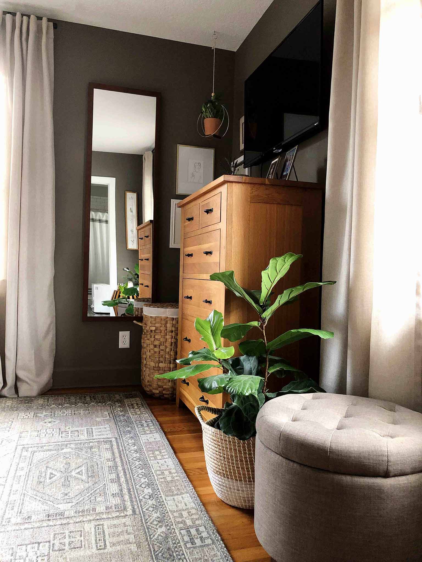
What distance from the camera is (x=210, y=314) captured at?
5.83ft

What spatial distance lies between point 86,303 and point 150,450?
1430 mm

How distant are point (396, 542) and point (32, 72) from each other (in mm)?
3251

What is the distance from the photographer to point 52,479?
1.80 meters

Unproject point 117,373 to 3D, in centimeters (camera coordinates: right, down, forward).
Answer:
(-69, 69, 333)

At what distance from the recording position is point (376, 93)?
166 cm

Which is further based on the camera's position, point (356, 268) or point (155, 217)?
point (155, 217)

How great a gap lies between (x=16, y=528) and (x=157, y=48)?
3.20 meters

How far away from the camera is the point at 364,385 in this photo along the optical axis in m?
1.64

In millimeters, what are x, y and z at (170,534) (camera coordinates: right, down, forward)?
(-131, 818, 1453)

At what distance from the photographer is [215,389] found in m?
1.51

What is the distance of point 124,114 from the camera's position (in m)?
3.30

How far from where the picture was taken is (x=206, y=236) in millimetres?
2254

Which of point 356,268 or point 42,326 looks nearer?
point 356,268

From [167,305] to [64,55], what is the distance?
75.2 inches

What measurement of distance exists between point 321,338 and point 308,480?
3.16 ft

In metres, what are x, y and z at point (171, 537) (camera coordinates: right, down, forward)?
(-0.13, 0.82, 1.44)

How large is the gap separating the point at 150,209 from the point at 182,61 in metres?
1.18

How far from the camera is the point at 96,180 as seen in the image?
3242mm

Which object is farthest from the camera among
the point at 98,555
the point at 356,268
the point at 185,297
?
the point at 185,297

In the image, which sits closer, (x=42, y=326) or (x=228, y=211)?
(x=228, y=211)

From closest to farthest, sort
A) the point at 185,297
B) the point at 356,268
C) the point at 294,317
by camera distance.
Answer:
the point at 356,268
the point at 294,317
the point at 185,297

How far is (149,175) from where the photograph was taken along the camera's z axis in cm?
336
